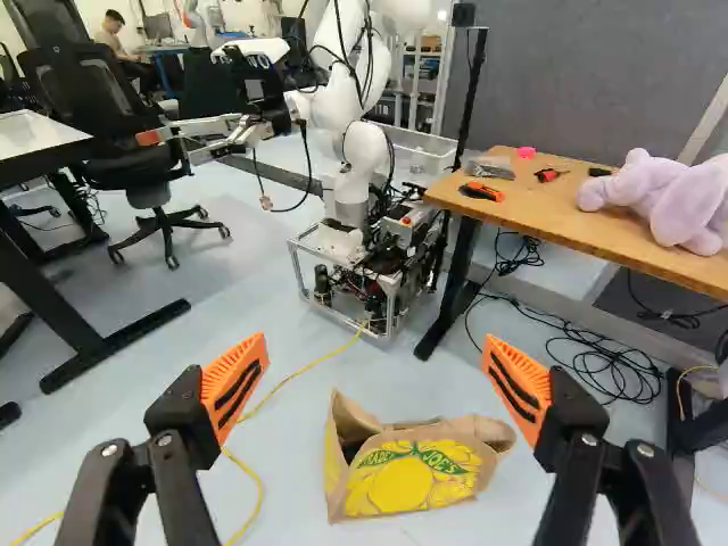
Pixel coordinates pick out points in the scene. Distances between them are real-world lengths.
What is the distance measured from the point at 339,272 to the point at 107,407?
1012mm

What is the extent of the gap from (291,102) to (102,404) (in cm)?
123.5

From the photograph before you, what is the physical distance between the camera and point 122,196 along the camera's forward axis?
2.333 meters

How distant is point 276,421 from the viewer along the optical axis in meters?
0.943

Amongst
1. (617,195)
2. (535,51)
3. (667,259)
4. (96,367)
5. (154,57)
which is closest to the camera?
(667,259)

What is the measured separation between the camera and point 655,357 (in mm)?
1135

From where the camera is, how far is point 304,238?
1.128 m

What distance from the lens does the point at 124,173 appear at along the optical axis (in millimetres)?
1355

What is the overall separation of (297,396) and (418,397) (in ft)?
1.470

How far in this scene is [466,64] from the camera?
1.069 metres

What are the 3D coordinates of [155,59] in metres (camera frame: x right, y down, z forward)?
(-3.388, -3.473, 4.084)

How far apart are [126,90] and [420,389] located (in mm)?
1847

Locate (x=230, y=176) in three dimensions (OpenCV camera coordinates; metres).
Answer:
(-1.412, -1.052, 2.669)

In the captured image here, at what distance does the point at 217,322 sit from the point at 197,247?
2.460ft

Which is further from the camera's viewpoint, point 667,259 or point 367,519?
point 367,519

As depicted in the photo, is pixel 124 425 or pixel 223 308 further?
pixel 223 308

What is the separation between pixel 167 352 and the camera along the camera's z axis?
115.1 centimetres

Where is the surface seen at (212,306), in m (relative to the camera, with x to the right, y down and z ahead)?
(-0.807, 0.113, 1.356)

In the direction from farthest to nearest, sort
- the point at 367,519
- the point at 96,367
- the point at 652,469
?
the point at 96,367
the point at 367,519
the point at 652,469

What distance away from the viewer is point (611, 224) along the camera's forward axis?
0.599m

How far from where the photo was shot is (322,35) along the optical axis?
1.934ft

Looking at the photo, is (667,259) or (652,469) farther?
(667,259)

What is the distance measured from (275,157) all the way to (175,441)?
11.565ft
